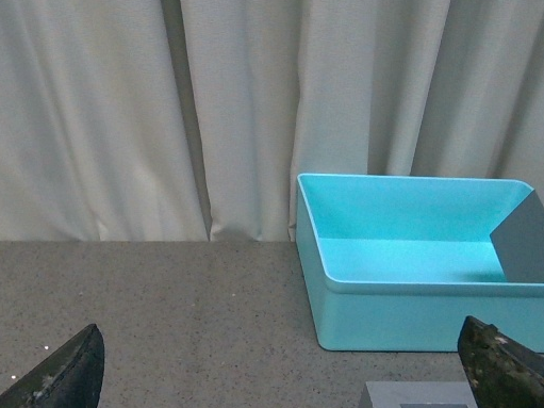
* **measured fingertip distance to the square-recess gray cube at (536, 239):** 438 mm
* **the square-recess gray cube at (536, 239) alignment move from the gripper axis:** right 293 mm; down 130 mm
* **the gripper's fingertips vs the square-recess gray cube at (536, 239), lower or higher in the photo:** lower
